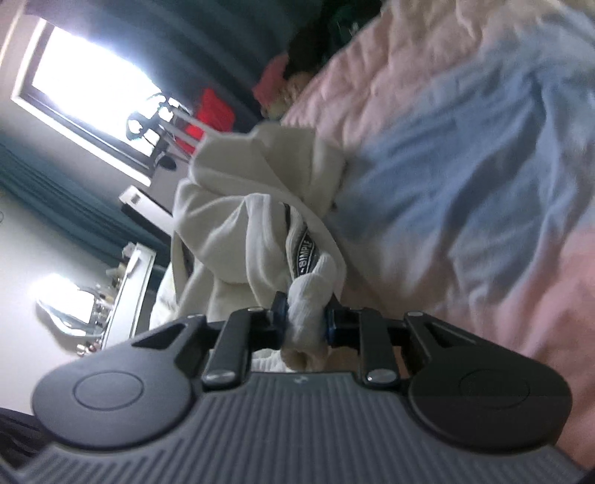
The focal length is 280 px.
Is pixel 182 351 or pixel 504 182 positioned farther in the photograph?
pixel 504 182

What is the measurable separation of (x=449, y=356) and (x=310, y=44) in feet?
4.18

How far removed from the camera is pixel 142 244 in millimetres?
1929

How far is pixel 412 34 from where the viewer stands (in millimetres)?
321

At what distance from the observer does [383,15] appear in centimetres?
37.1

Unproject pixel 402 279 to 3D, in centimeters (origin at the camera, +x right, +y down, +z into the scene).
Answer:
(7.6, 3.4, 19.6)

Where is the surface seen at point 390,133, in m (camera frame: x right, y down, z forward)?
(0.100, -0.114, 0.289)

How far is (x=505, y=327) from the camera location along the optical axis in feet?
0.40

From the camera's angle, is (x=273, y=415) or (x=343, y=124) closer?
(x=273, y=415)

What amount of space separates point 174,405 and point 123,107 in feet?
6.83

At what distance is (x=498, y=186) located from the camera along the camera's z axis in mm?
160

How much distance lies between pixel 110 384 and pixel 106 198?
7.552 feet

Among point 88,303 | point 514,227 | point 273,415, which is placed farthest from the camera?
point 88,303

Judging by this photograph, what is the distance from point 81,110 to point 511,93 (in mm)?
2324

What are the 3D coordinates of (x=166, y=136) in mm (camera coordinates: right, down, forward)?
(-611, -437, 1075)

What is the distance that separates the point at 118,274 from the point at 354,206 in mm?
2041

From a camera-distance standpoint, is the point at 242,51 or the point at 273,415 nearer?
the point at 273,415

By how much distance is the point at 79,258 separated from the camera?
1.83m

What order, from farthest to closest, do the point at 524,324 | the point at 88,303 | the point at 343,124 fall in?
the point at 88,303, the point at 343,124, the point at 524,324

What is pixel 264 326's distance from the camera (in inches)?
3.75

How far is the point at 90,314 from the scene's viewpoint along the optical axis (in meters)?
1.60

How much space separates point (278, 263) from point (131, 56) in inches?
69.82

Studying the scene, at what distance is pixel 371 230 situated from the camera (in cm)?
24.9
